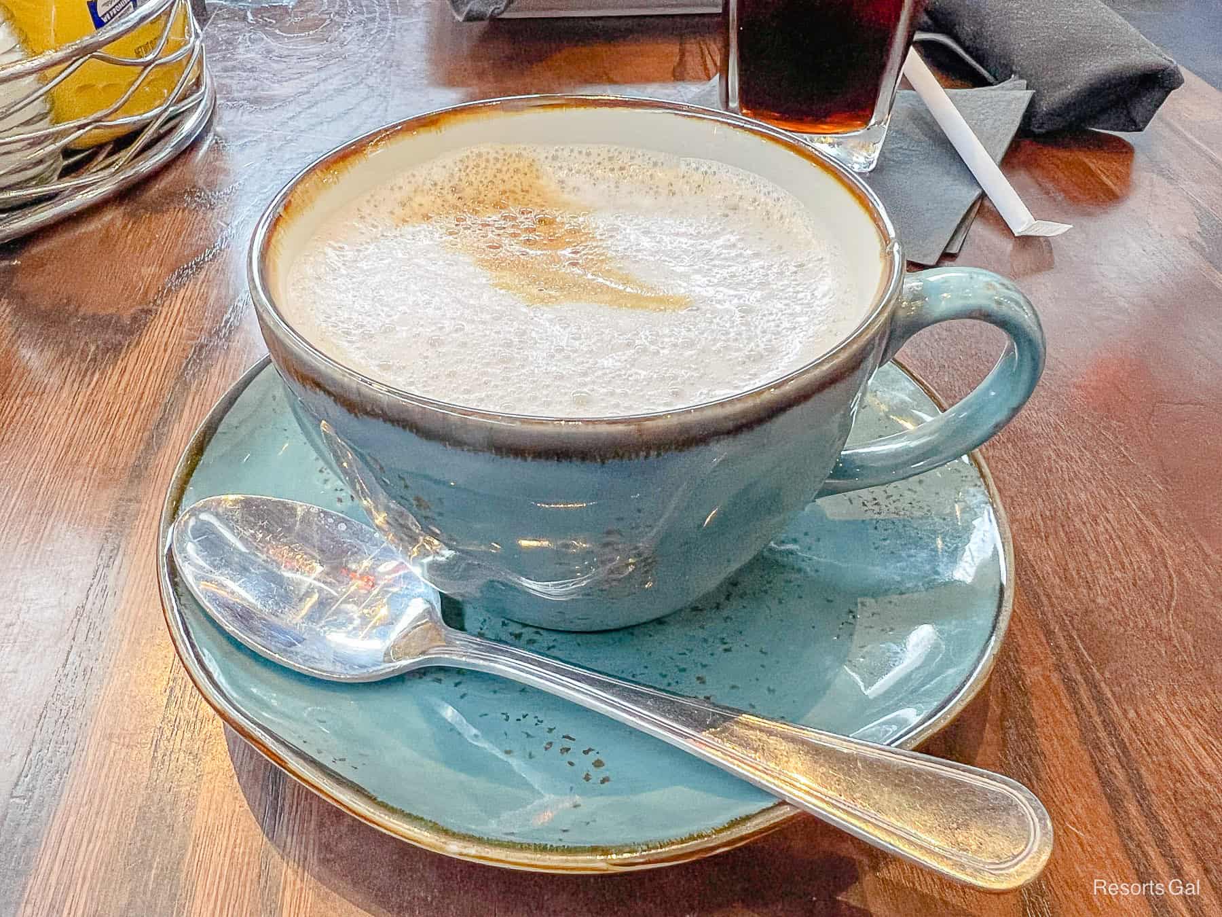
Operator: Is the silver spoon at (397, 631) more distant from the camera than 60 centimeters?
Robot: No
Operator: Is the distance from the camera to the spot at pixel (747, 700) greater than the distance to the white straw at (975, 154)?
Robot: No
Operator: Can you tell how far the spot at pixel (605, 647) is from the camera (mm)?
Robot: 256 millimeters
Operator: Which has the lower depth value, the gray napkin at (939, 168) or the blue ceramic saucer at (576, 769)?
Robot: The blue ceramic saucer
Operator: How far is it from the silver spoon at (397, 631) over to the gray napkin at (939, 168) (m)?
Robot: 0.240 meters
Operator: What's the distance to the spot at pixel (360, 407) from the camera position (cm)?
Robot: 22.0 centimeters
